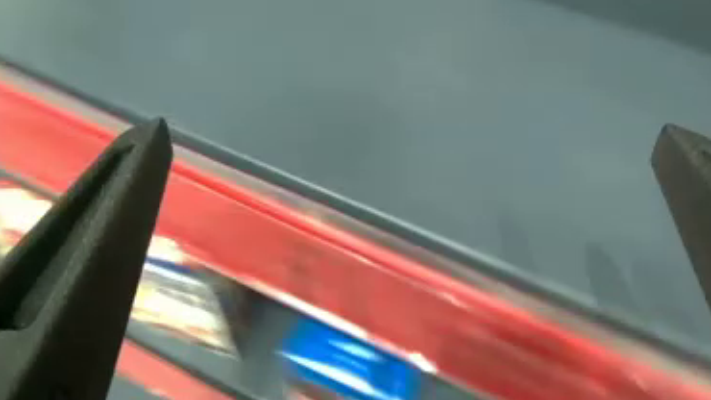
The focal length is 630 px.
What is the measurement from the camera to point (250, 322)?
2.019 ft

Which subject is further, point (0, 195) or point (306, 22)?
point (0, 195)

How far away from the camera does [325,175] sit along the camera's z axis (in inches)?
9.54

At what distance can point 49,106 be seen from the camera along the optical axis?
0.879 feet

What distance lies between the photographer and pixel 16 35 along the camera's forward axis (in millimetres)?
285

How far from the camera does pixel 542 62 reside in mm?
276

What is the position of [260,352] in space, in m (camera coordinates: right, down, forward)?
(-0.088, 0.142, 0.601)

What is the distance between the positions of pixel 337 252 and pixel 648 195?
0.398 ft

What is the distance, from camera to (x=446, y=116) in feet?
0.85

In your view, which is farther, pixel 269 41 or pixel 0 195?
pixel 0 195

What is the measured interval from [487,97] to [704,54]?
10.7 cm

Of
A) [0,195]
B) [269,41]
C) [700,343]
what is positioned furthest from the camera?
[0,195]

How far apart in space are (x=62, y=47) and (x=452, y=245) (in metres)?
0.19

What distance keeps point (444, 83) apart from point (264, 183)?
0.291 feet

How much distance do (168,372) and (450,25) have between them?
1.529ft

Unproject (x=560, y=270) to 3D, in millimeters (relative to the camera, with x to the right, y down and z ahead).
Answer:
(72, 25, 222)

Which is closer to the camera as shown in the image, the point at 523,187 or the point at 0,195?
the point at 523,187

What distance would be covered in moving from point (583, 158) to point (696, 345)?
0.08 m

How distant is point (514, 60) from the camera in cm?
27.6

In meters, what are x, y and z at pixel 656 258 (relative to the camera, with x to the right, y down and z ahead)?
(0.108, 0.021, 0.224)

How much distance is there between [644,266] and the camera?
22.3cm

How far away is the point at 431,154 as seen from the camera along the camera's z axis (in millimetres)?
247

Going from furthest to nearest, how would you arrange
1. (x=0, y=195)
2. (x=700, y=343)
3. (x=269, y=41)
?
(x=0, y=195), (x=269, y=41), (x=700, y=343)
